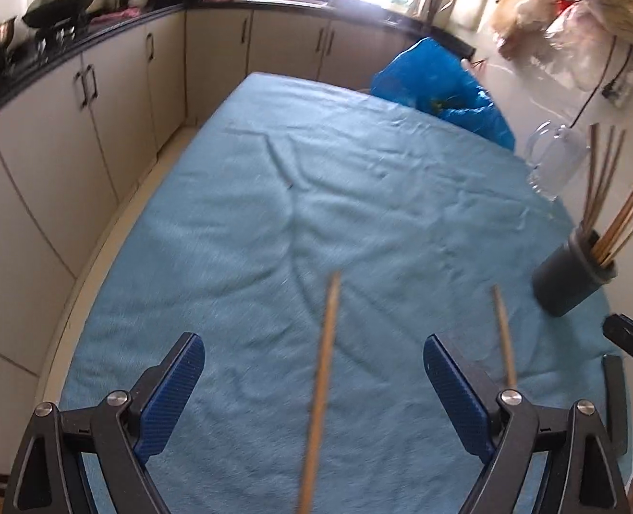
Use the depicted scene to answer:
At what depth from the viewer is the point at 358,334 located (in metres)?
0.22

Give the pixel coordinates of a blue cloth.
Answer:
(317,202)

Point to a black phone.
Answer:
(615, 403)

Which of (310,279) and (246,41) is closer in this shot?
(310,279)

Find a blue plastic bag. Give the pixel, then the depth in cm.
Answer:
[442, 87], 69.7 cm

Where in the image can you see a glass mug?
[553, 163]

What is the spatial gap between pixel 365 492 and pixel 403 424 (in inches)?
2.30

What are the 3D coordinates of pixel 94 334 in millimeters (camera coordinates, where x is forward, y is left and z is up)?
(170, 167, -59)

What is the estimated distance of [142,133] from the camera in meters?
1.08

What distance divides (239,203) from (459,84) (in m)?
0.78

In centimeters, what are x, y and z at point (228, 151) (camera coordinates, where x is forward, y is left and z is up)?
(32.0, 10.3, 12.3)

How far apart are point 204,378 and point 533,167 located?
2.221ft

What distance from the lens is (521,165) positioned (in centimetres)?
51.8

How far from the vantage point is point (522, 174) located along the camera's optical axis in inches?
19.33

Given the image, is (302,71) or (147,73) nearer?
(147,73)

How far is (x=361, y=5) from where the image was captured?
1075 mm

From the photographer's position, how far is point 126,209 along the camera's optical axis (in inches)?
44.24

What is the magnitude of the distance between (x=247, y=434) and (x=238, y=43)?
1565mm

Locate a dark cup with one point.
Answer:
(572, 279)

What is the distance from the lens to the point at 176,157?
1381mm

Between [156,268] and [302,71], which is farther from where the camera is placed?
[302,71]

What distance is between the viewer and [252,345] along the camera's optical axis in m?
0.20
